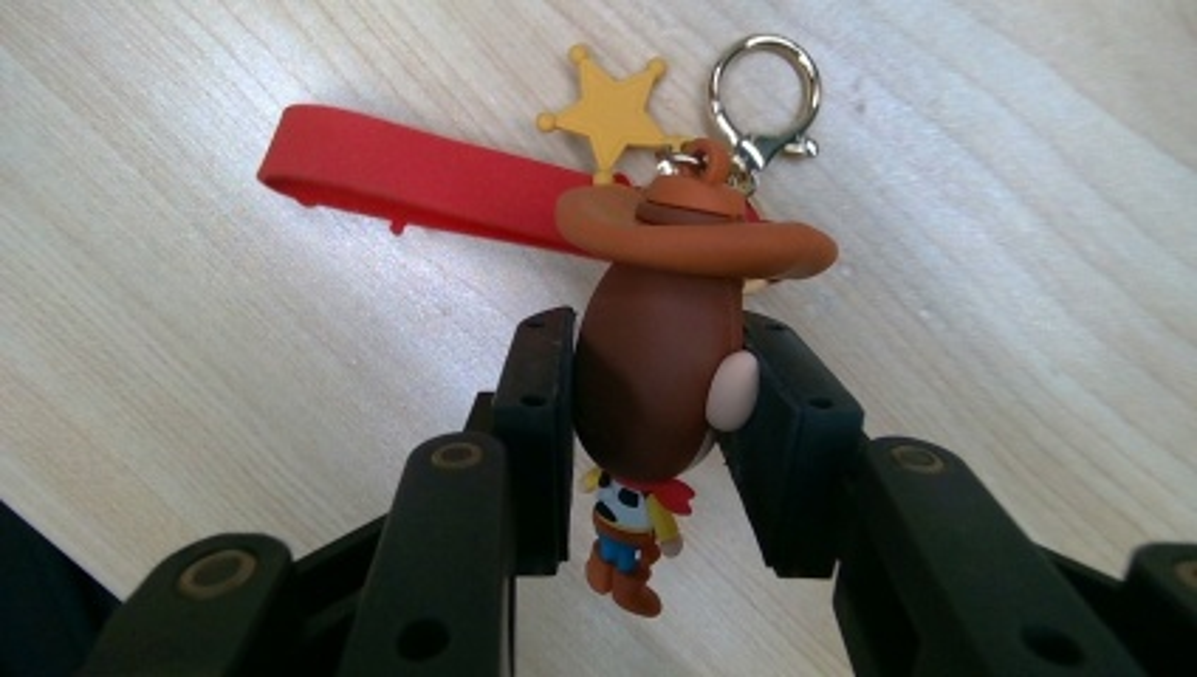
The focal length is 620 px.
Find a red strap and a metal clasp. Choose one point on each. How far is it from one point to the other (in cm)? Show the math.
Red strap: pixel (354, 162), depth ≈ 12.8 cm
Metal clasp: pixel (755, 148), depth ≈ 13.1 cm
Offset in the image plane ≈ 8.5 cm
Depth offset = 13.1 - 12.8 = 0.3 cm
Distance = √(offset in the image plane² + depth offset²) = √(8.5² + 0.3²) = 8.5 cm
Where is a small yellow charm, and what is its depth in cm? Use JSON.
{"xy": [608, 119], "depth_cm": 13.0}
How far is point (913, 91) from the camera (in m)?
0.13
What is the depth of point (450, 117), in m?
0.14
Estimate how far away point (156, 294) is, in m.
0.15
